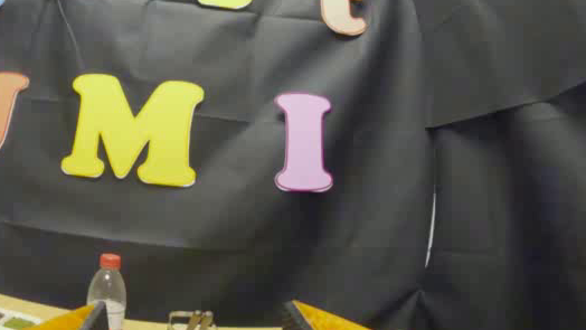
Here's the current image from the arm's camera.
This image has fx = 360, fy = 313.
<question>Which is the closer of the two, point (413, 91) or the red cap at (111, 261)?</question>
<answer>the red cap at (111, 261)</answer>
<question>What's the range from the camera to point (488, 263) (cm)?</question>
<answer>roughly 81.0 cm</answer>
<question>Given 200 cm, is point (429, 238) nearer the camera than that? (yes/no)</question>
<answer>yes</answer>
<question>What's the range from the camera to point (342, 28) (cm)?</question>
<answer>roughly 110.4 cm</answer>
